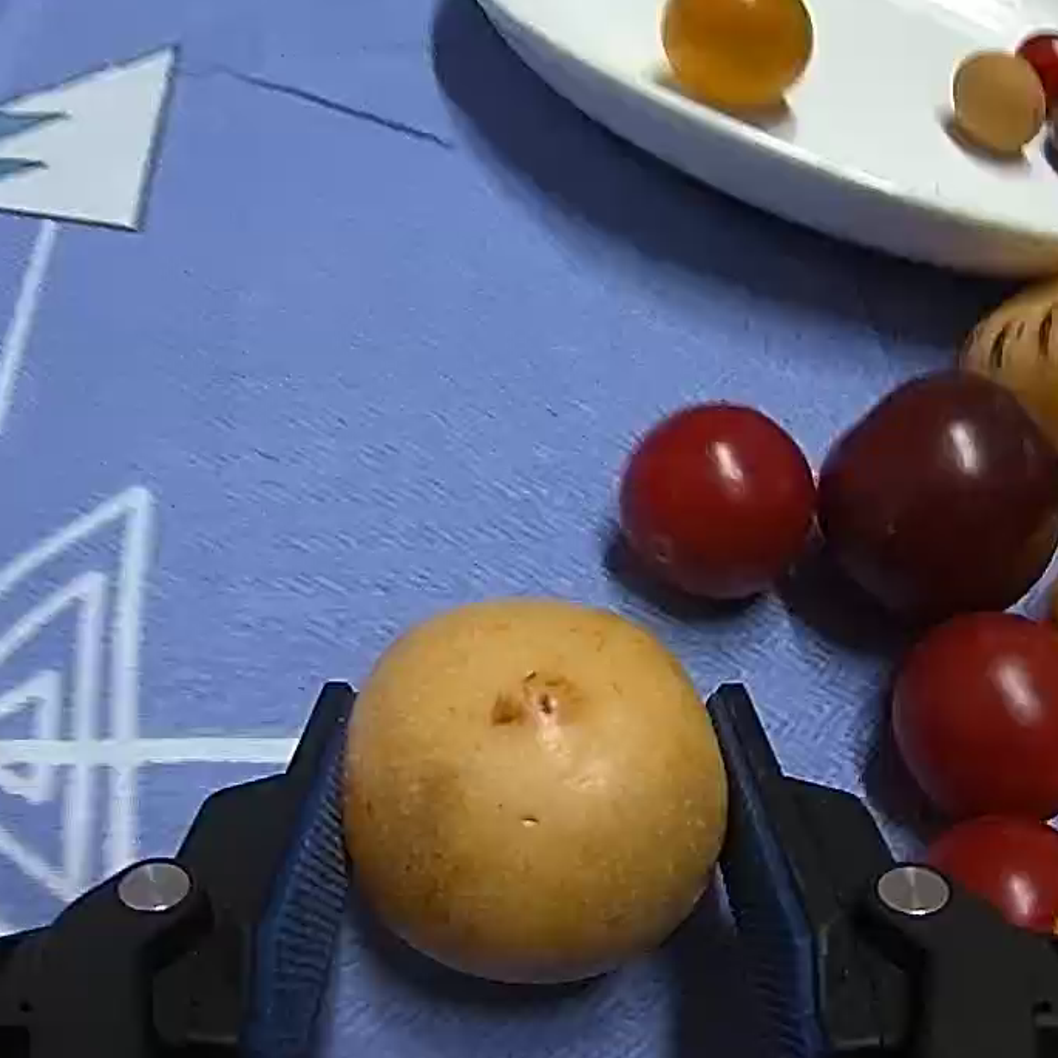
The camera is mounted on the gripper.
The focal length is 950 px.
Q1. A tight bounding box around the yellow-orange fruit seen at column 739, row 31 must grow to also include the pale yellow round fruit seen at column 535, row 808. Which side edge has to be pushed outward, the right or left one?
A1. Left

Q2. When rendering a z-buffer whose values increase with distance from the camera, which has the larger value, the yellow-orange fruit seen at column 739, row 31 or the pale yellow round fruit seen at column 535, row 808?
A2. The yellow-orange fruit

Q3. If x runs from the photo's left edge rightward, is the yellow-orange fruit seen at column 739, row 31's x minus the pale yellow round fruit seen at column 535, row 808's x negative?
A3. No

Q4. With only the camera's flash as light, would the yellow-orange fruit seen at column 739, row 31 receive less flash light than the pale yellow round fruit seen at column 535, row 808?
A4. Yes

